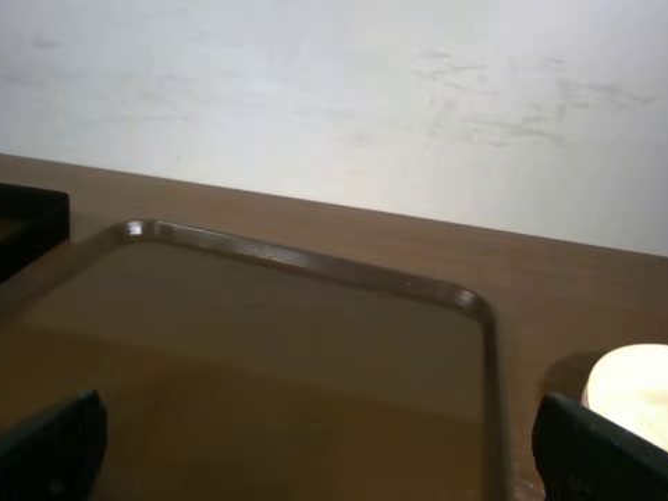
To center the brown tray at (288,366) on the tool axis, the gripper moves 23 millimeters left and 154 millimeters down.
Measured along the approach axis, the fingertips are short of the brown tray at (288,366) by 204 millimeters.
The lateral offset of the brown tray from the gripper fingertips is 23 millimeters left.
